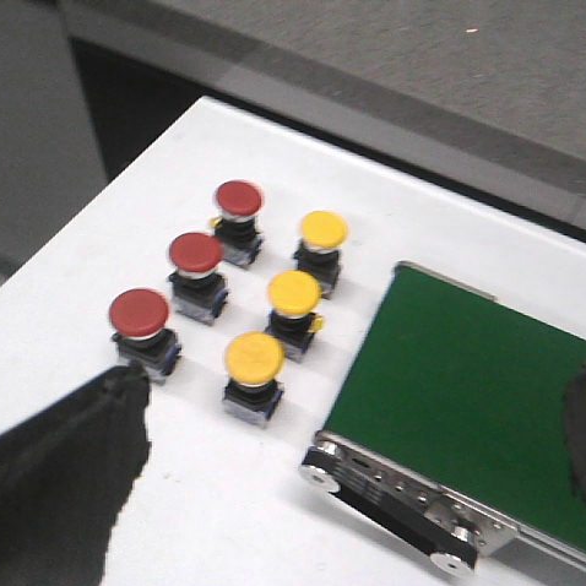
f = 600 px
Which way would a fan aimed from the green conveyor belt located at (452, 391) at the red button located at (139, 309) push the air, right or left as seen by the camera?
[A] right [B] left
[B] left
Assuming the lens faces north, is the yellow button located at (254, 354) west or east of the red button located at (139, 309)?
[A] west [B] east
[B] east
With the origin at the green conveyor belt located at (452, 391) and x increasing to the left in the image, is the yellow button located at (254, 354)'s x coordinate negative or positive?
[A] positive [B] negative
[A] positive
